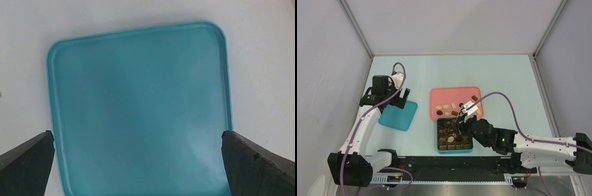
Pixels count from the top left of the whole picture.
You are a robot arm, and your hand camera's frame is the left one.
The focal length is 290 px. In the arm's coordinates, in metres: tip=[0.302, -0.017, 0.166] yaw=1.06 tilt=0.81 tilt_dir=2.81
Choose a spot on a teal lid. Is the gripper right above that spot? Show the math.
Teal lid: pixel (137, 84)
Where the gripper would land: (166, 104)
Gap right in the image ≈ -0.029 m
Gap up in the image ≈ 0.021 m
Image right, in the arm's axes = (cos(yaw), sin(yaw)) = (cos(1.06), sin(1.06)) = (0.489, 0.872)
Image up, in the arm's axes = (-sin(yaw), cos(yaw)) = (-0.872, 0.489)
Move = gap right × image right + gap up × image up = -0.029 × (0.489, 0.872) + 0.021 × (-0.872, 0.489) = (-0.032, -0.015) m
Target = tip + move = (0.302, -0.017) + (-0.032, -0.015) = (0.270, -0.032) m
Distance to move = √((-0.032)² + (-0.015)²) = 0.035 m
Lined up (within 0.02 m)? 0.035 ≥ 0.02, so no
